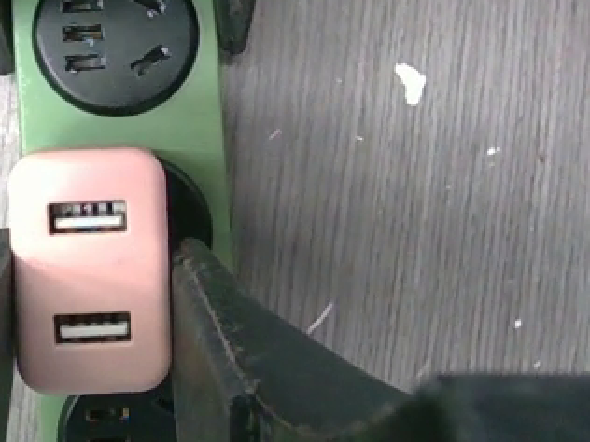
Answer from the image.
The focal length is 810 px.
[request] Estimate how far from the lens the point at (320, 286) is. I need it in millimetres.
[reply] 217 mm.
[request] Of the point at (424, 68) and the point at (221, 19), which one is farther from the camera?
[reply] The point at (424, 68).
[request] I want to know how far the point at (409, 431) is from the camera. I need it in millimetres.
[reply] 41 mm.
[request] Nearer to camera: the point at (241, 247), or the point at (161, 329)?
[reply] The point at (161, 329).
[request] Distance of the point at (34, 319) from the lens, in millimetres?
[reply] 125 mm.
